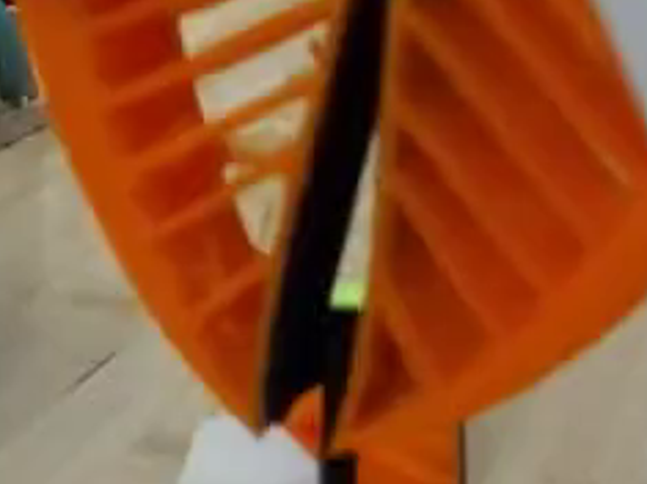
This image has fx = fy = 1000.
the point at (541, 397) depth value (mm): 411
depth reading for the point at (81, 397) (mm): 432
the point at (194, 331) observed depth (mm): 135
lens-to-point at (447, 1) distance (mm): 110
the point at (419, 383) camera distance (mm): 125
